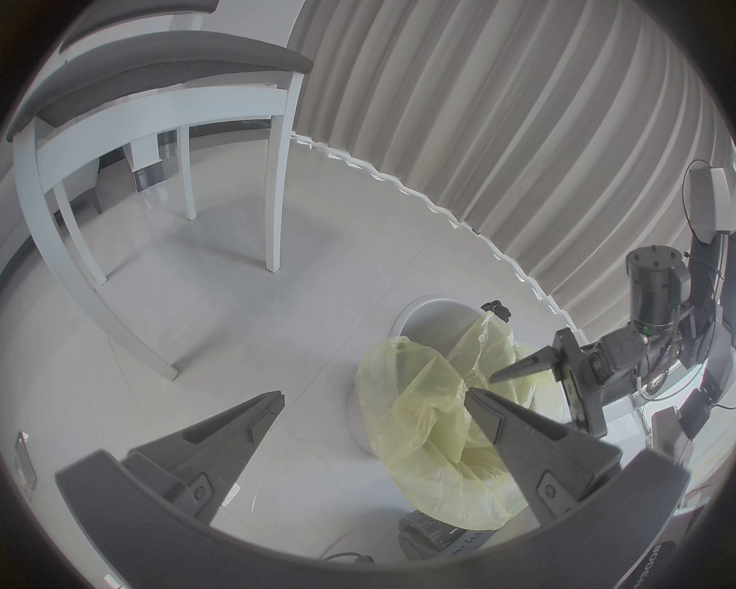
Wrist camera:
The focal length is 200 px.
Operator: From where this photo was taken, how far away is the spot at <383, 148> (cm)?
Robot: 113.6
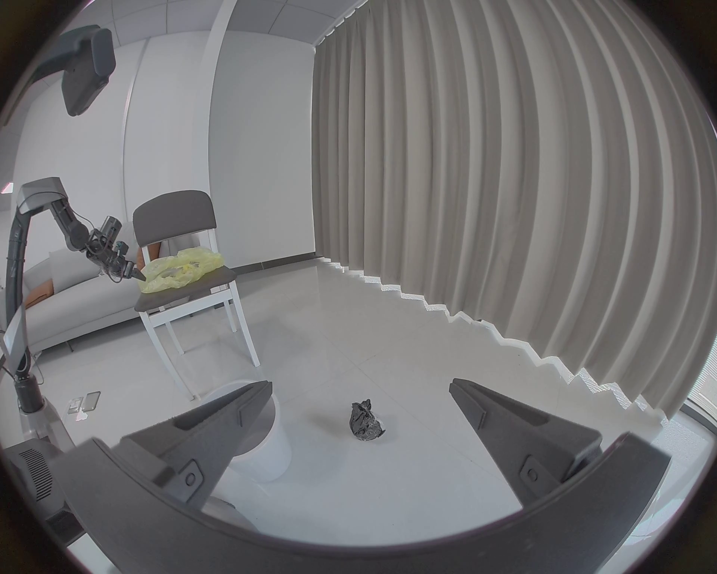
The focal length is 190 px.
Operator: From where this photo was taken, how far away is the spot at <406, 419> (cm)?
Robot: 57.5
